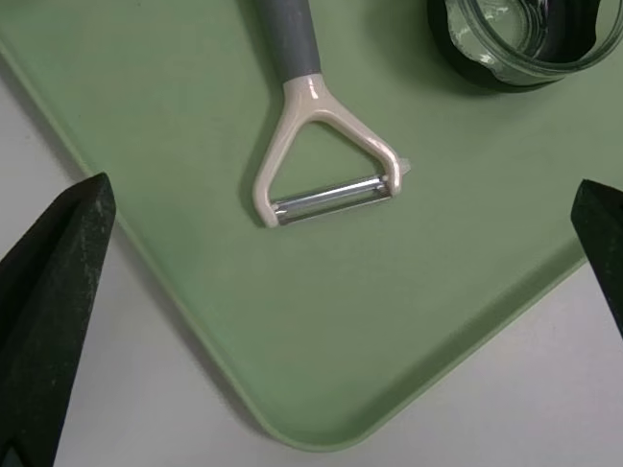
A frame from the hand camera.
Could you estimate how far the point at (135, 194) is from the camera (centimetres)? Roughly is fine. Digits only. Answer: 26
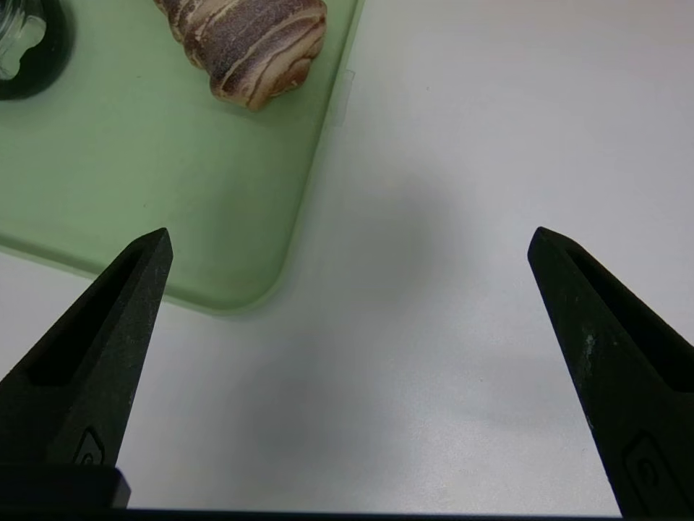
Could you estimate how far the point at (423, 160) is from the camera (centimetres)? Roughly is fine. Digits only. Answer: 24
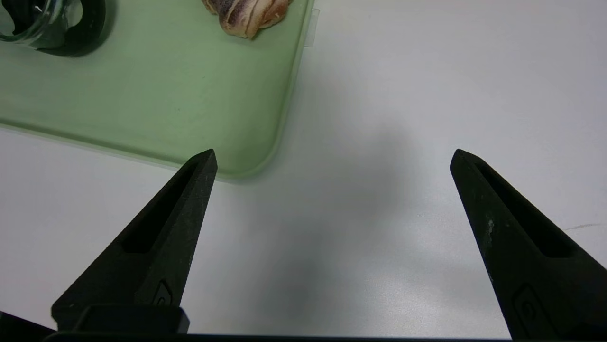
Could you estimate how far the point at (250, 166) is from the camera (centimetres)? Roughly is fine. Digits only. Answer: 22
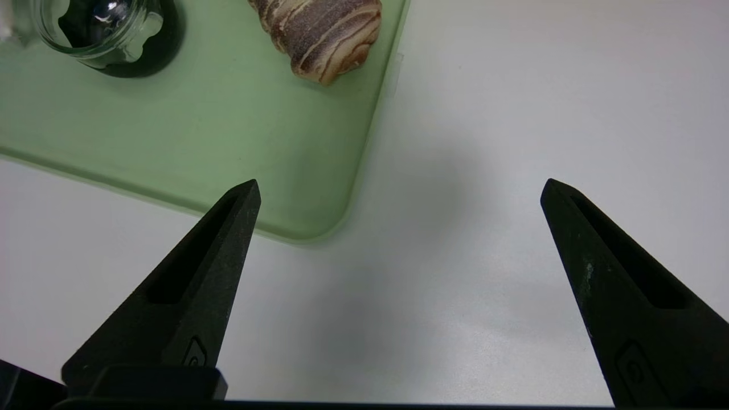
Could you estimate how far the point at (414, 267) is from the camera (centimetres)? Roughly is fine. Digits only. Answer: 23
